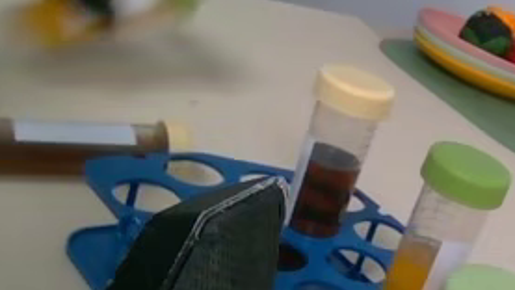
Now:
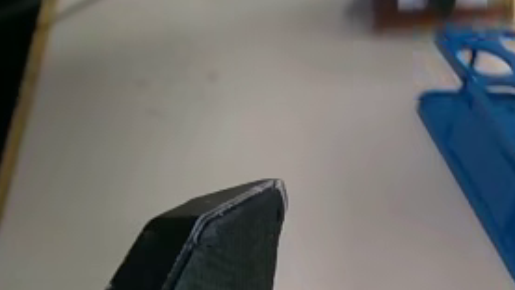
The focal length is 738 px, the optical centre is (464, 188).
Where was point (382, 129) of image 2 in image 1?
[28, 271]
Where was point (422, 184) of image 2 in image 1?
out of view
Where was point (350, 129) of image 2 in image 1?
out of view
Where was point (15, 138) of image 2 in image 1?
out of view
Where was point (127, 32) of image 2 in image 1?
out of view
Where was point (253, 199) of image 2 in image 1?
on the gripper
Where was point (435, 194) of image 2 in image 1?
out of view
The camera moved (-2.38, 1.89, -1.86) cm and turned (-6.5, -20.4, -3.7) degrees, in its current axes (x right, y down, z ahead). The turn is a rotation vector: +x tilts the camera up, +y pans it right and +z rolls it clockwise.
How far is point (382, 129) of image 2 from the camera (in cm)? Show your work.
In image 1: (28, 271)
Lens distortion: too large to triangulate
Depth by eye ≈ 37.1 cm
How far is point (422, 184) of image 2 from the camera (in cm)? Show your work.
In image 1: out of view, so can't triangulate
Depth by eye ≈ 34.3 cm
